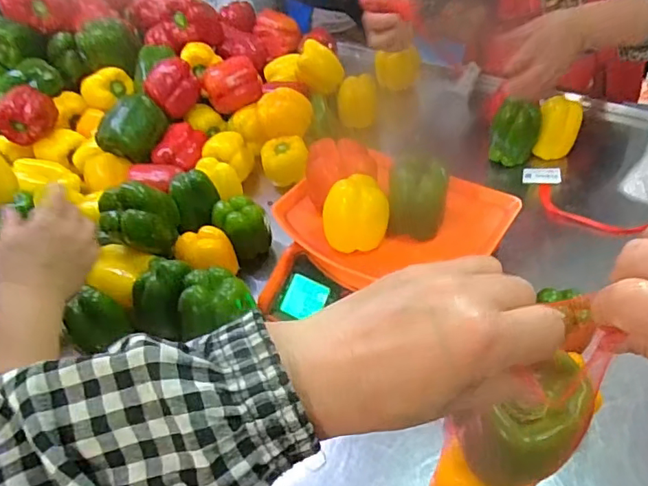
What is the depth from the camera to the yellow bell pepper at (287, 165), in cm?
91.1
